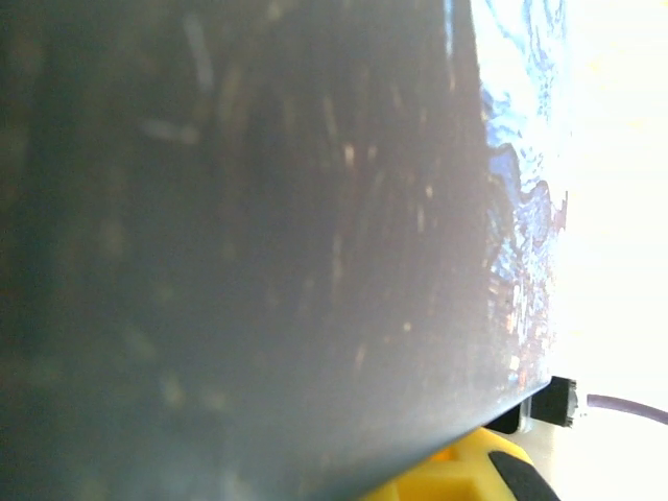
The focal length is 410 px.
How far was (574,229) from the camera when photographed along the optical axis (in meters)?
0.549

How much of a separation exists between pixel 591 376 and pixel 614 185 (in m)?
0.256

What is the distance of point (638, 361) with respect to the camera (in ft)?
1.723

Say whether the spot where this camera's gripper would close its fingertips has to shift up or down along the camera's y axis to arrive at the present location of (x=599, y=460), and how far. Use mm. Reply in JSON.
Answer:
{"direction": "down", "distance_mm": 244}

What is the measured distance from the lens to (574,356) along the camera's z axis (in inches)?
21.91

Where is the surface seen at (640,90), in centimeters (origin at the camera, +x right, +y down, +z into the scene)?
(39.1, -20.2, 51.0)

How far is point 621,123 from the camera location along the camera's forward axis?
52.0 centimetres

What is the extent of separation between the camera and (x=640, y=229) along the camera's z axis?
0.518 meters

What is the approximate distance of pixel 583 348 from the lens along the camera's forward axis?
21.69 inches

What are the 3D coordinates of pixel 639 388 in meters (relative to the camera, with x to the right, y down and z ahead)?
(0.401, 0.177, 0.525)

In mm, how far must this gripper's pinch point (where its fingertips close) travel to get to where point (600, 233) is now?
572

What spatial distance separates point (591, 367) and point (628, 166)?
0.882 ft

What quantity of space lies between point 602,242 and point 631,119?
6.26 inches

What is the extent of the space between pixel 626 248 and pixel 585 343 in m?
0.136

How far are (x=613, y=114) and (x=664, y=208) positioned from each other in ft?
0.441

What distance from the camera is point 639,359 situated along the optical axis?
0.525 metres

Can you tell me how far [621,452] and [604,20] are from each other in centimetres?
56.0

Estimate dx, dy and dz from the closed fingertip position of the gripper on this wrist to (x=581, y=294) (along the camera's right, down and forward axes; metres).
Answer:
(0.340, 0.024, 0.456)

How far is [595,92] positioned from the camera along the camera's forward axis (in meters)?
0.531

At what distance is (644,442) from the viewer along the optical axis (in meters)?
0.519

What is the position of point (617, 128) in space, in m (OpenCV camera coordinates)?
(0.371, -0.158, 0.523)
